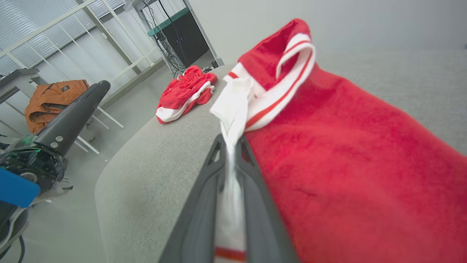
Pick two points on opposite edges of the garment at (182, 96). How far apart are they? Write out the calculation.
Actual size ≈ 17.0 cm
Endpoints: (157, 117), (211, 73)
Apparent size = sqrt((211 - 157)^2 + (117 - 73)^2) = 70 px
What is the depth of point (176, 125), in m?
0.364
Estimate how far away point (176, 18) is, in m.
1.910
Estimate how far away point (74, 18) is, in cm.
250.9
